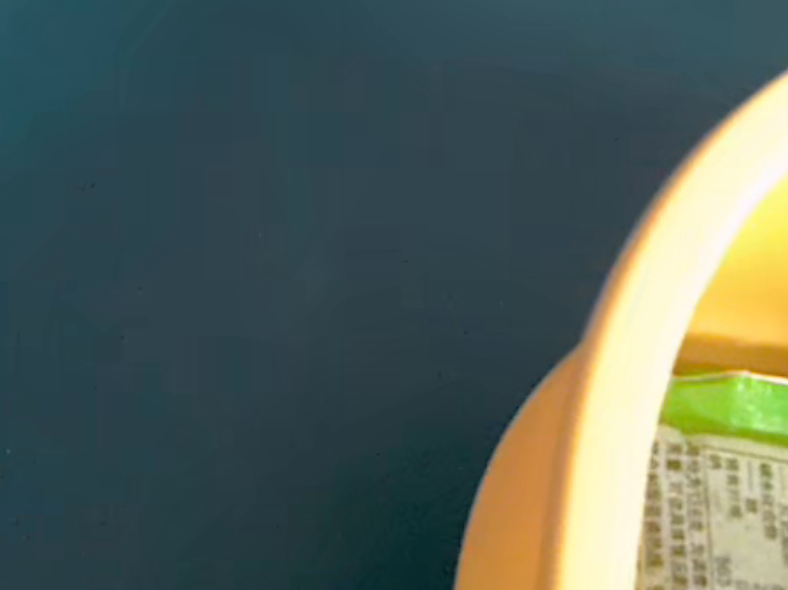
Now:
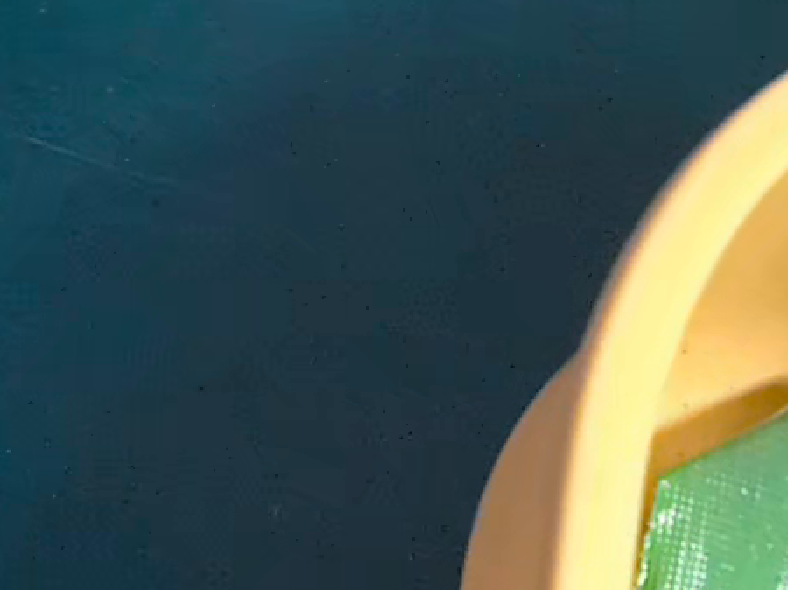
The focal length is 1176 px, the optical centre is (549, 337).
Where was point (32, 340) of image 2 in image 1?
[526, 221]
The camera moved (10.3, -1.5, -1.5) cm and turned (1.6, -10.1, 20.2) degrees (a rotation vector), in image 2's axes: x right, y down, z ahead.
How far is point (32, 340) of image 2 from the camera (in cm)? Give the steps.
Same point in image 1: (526, 221)
Lens distortion: small
Corrected for the turn = (526, 221) rotated by (-1.6, 10.1, -20.2) degrees = (697, 231)
Parallax in x = 697 - 32 = 665 px
Pixels from centre = 697 - 549 = 148 px
Depth = (focal length · move right - pixels from centre · move ahead) / parallax = (1176 · 10.3 - 148 · (-1.5)) / 665 = (12112.8 - (-222)) / 665 = 12334.8 / 665 = 18.5 cm
